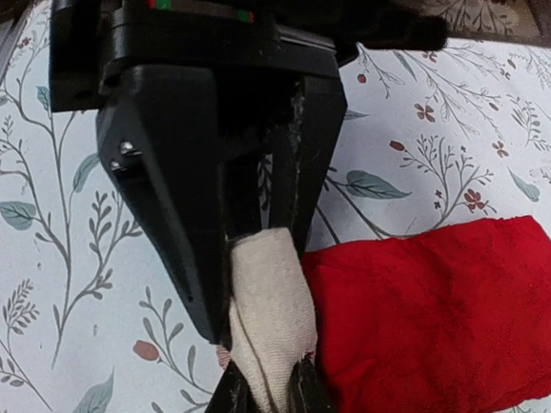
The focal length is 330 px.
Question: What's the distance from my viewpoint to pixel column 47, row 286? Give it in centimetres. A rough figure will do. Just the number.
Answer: 11

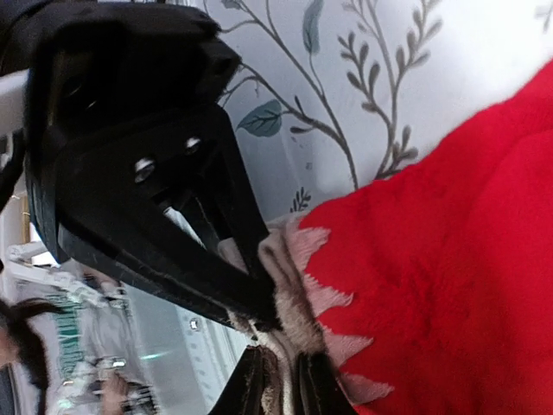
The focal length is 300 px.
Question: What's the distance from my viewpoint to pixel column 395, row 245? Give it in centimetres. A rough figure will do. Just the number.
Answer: 7

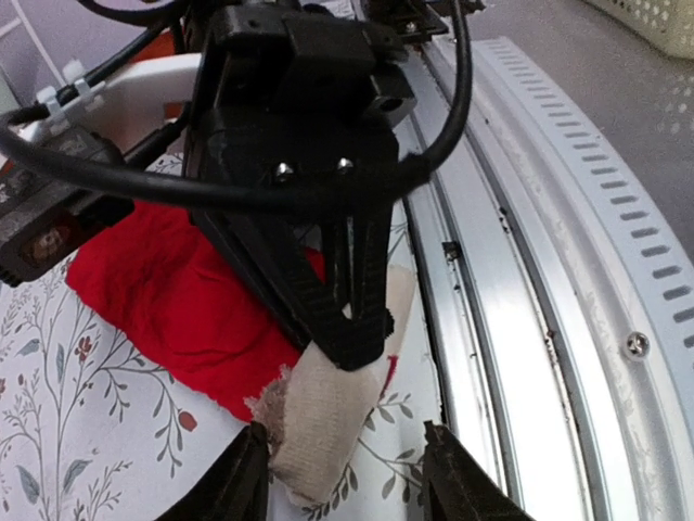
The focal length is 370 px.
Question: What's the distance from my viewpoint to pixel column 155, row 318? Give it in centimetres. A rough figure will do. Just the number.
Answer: 16

